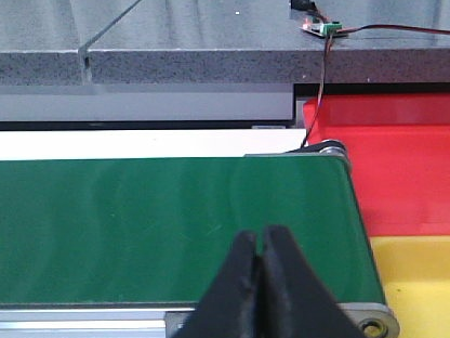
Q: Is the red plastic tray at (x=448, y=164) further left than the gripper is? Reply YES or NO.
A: NO
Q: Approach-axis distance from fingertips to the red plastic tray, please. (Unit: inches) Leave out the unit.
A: 14.9
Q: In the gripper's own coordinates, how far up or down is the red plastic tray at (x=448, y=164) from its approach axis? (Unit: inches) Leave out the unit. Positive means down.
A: 5.8
